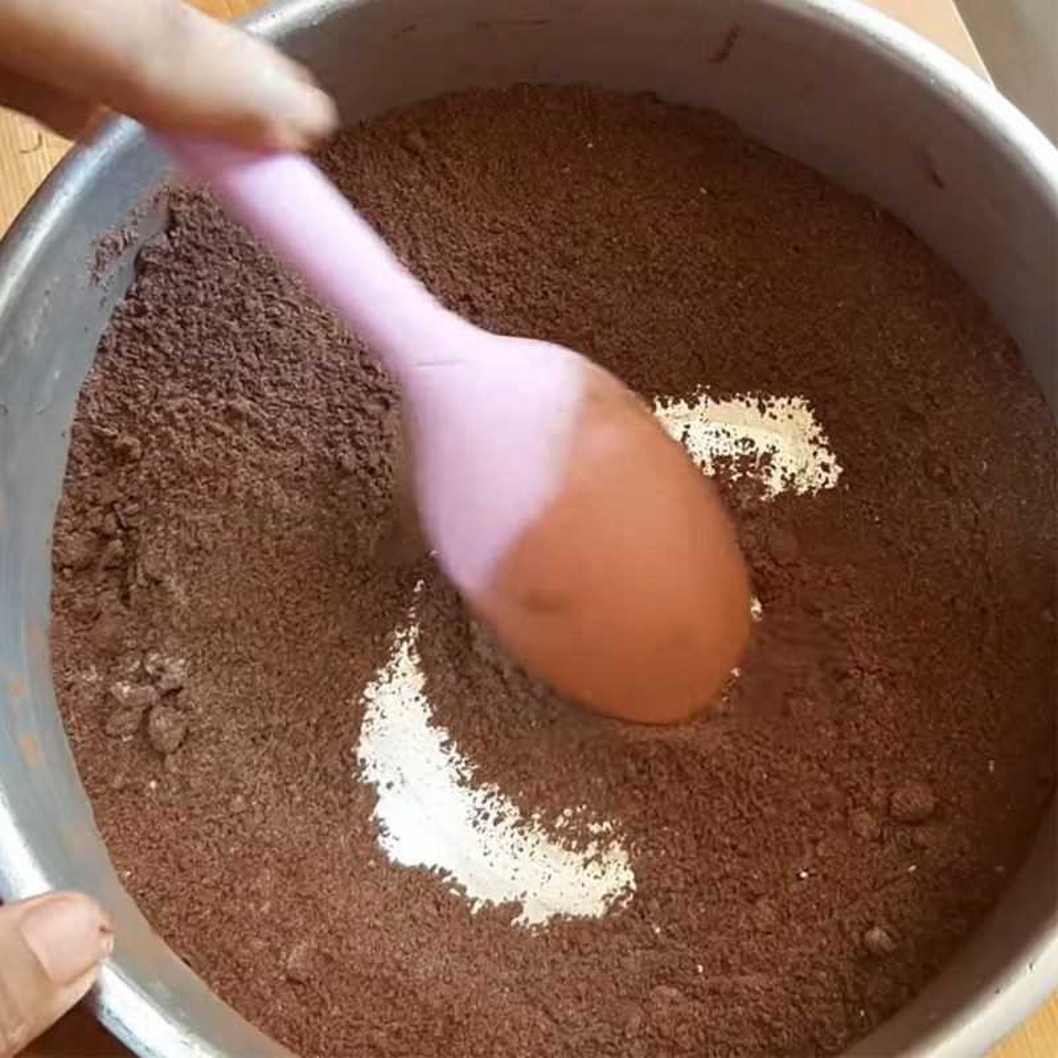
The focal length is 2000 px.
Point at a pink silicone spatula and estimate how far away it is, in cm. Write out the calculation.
Position in the image: (523, 467)
Edge pixels: (181, 138), (717, 685)
Apparent size = √((717 − 181)² + (685 − 138)²) = 766 px
Real size ≈ 14.5 cm
Distance from the camera = focal length × real size ÷ apparent size = 2000 × 14.5 ÷ 766 = 37.9 cm
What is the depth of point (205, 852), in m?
0.398
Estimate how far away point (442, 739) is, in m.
0.423
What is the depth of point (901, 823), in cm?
40.2
